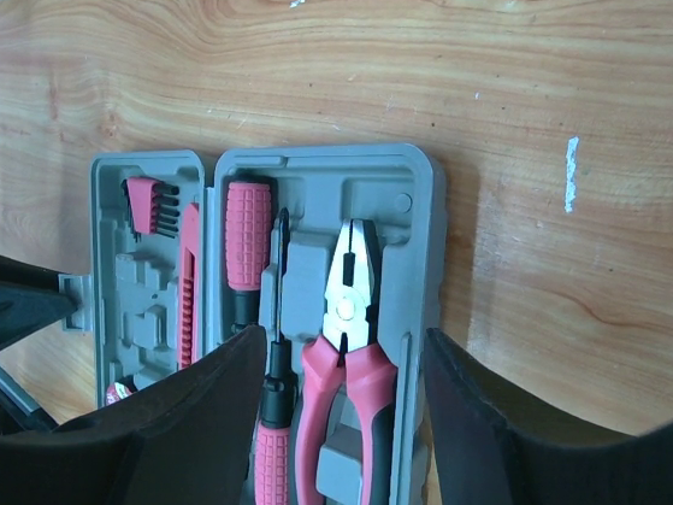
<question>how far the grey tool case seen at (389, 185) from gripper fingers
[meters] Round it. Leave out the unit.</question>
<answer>0.08</answer>
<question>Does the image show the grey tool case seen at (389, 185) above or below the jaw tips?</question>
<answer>above</answer>
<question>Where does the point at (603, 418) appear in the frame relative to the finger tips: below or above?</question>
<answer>below</answer>
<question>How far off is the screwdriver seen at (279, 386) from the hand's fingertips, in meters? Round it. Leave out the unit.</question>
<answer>0.09</answer>
